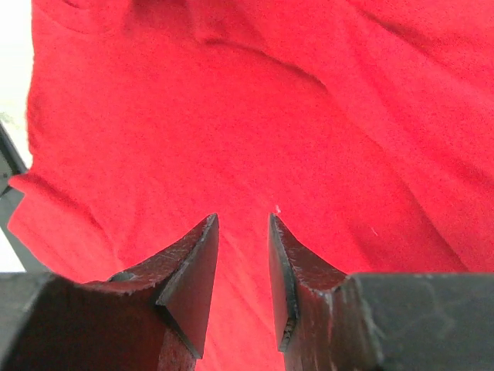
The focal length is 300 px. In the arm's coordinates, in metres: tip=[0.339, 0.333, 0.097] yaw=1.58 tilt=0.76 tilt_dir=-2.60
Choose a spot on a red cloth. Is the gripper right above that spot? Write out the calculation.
Red cloth: pixel (338, 116)
Where the gripper would land: (294, 186)
Error right in the image ≈ 0.028 m
Error up in the image ≈ 0.050 m
Image right, in the arm's axes = (cos(yaw), sin(yaw)) = (cos(1.58), sin(1.58)) = (-0.009, 1.000)
Image up, in the arm's axes = (-sin(yaw), cos(yaw)) = (-1.000, -0.009)
Move = error right · image right + error up · image up = 0.028 · (-0.009, 1.000) + 0.050 · (-1.000, -0.009) = (-0.050, 0.028) m
Target = tip + move = (0.339, 0.333) + (-0.050, 0.028) = (0.289, 0.361) m
Distance to move = √((-0.050)² + 0.028²) = 0.057 m
Lined up (within 0.02 m)? 0.057 ≥ 0.02, so no
